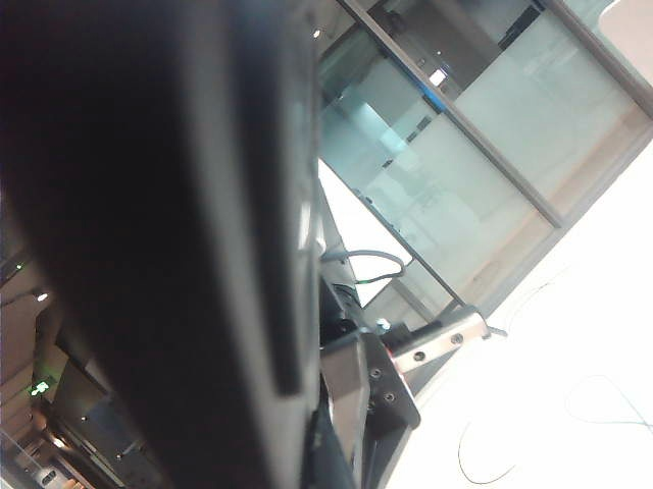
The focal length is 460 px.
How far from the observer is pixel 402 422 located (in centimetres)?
23.7

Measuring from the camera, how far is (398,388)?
0.234m

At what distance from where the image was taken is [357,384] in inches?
8.54

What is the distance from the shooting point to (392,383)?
0.233 meters

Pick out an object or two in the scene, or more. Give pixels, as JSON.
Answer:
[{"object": "phone", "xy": [133, 223]}]

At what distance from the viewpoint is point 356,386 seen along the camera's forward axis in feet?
0.710
